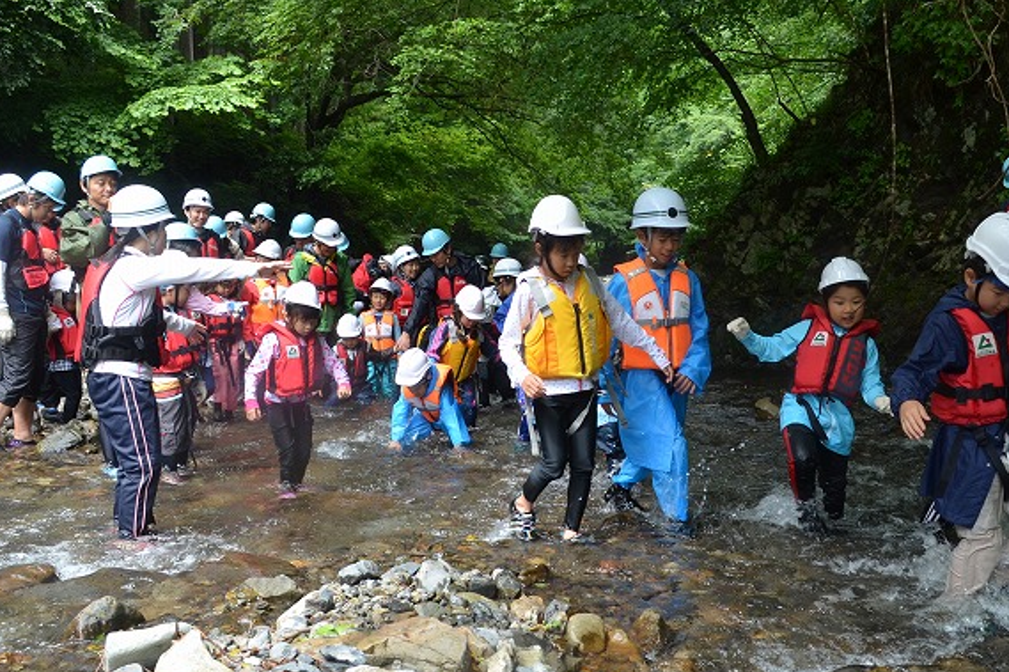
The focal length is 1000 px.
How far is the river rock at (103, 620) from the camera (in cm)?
460.5
